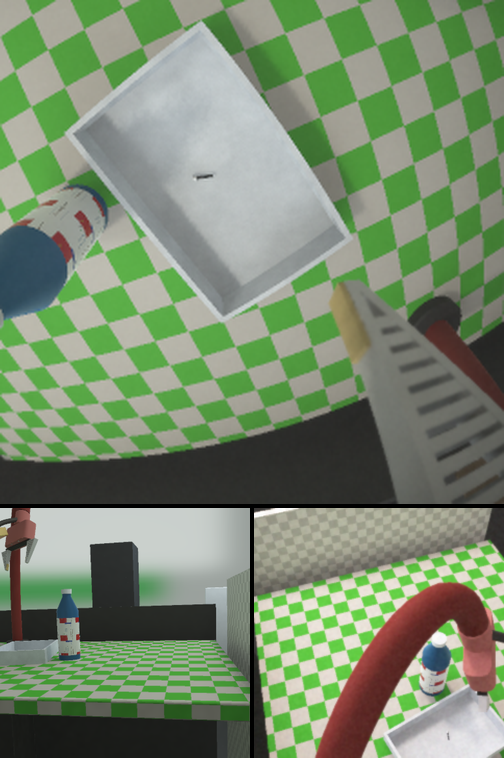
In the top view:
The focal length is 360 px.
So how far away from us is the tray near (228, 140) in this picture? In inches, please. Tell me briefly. From the viewpoint of this photo, the tray near (228, 140) is 13.2 in away.
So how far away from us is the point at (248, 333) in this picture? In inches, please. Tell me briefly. From the viewpoint of this photo, the point at (248, 333) is 17.3 in away.
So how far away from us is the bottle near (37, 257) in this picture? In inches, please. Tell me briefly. From the viewpoint of this photo, the bottle near (37, 257) is 8.3 in away.
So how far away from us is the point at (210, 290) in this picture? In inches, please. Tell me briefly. From the viewpoint of this photo, the point at (210, 290) is 15.2 in away.
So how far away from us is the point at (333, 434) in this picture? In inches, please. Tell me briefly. From the viewpoint of this photo, the point at (333, 434) is 22.8 in away.
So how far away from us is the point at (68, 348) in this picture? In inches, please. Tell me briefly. From the viewpoint of this photo, the point at (68, 348) is 16.9 in away.
